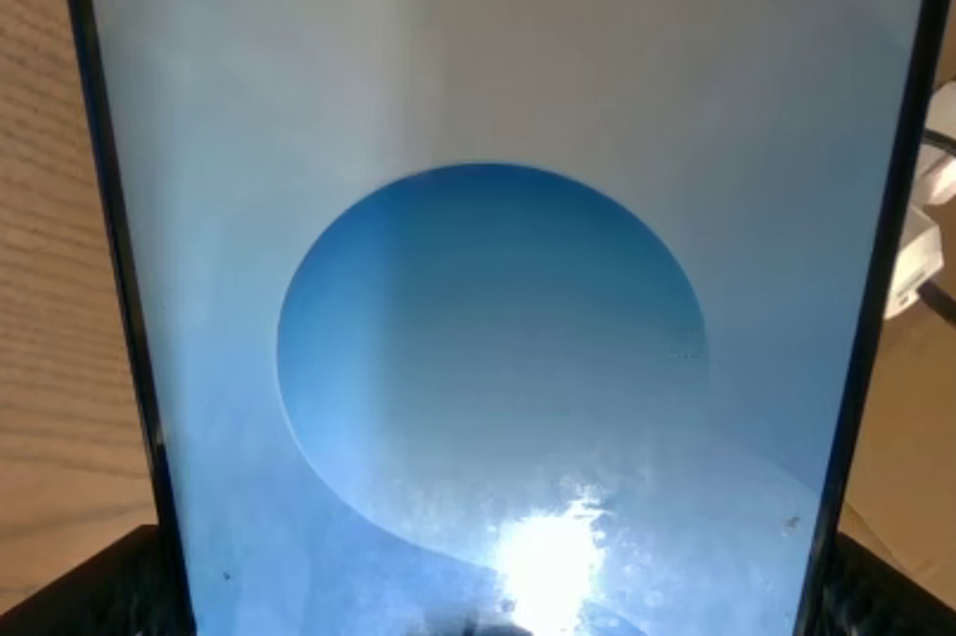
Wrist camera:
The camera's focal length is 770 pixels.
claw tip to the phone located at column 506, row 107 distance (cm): 6
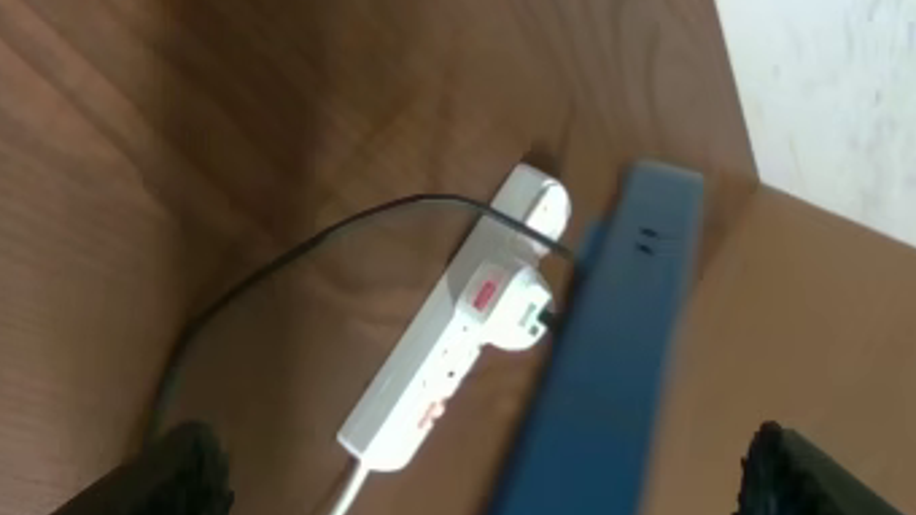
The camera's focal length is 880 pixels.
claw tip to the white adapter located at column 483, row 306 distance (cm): 42
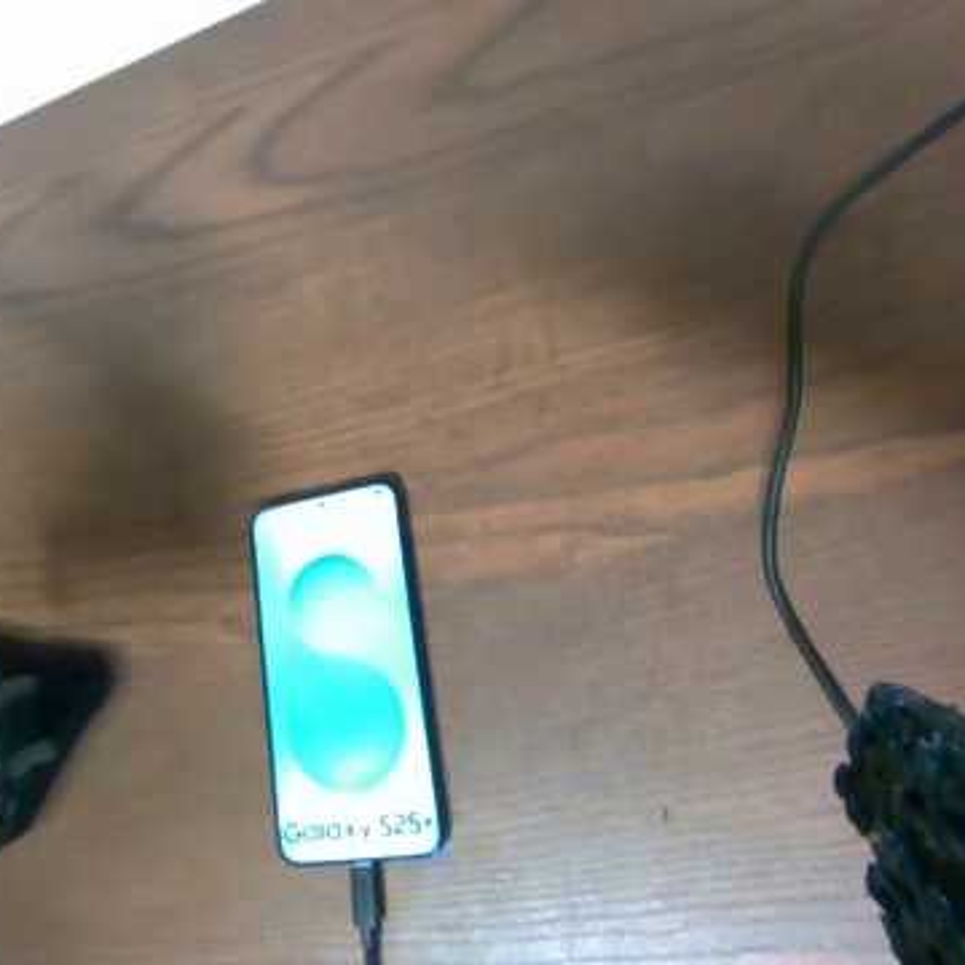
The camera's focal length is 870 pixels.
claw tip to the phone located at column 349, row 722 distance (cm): 29
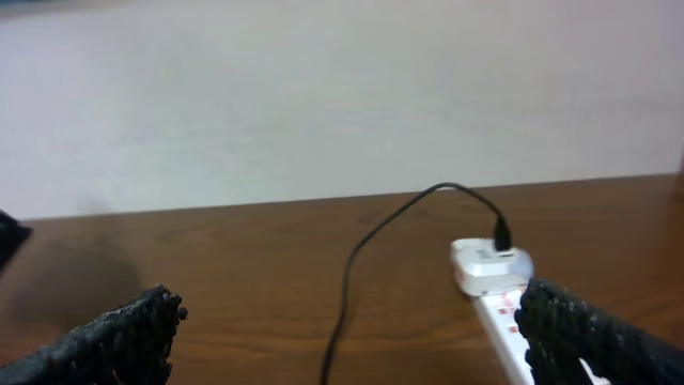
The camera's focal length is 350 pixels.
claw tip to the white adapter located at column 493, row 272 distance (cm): 28
